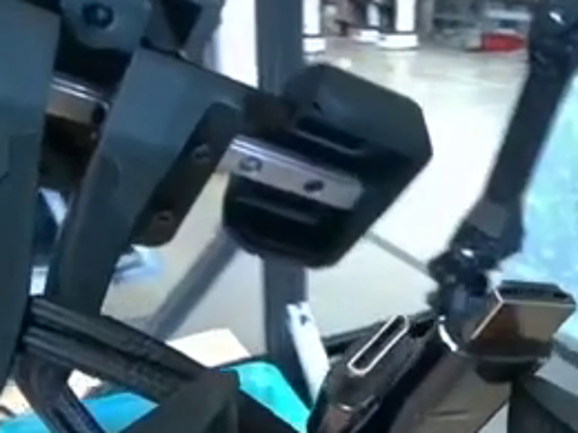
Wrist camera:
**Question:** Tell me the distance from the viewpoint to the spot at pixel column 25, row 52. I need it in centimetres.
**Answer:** It's roughly 14.6 centimetres from the lens.

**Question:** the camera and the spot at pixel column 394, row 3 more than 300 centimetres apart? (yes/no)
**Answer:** Yes

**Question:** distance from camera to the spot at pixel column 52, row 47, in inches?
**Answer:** Close to 5.9 inches.

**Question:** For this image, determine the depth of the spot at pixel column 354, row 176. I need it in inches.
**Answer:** Its depth is about 7.9 inches.

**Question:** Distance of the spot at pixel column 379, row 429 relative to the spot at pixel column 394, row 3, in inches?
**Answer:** My estimate is 199.9 inches.

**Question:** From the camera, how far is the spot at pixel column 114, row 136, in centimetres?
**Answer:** Close to 15.3 centimetres.

